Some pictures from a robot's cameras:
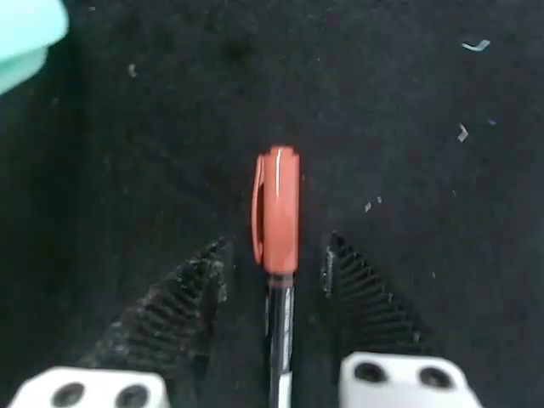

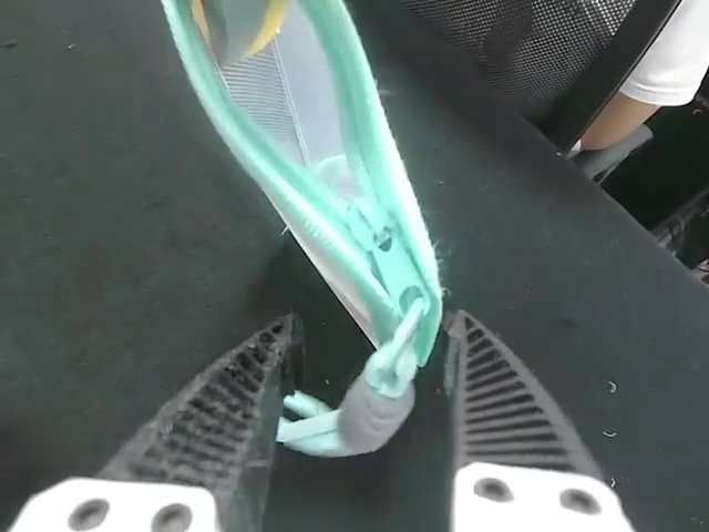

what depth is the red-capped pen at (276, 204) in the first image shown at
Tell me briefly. Maybe 12.5 cm.
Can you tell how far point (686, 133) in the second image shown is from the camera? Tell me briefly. I'd say 154.6 cm.
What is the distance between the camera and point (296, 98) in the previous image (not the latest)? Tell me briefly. 13.0 cm, roughly.
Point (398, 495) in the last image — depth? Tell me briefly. Somewhere near 25.3 cm.
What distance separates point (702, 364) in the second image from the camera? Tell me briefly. Somewhere near 36.0 cm.
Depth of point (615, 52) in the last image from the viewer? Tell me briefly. Approximately 53.4 cm.
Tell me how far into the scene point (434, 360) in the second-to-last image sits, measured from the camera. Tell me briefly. Looks like 8.0 cm.
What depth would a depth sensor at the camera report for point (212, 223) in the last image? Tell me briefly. Point (212, 223) in the last image sits about 31.1 cm away.
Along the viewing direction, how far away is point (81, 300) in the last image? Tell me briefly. 26.3 cm.
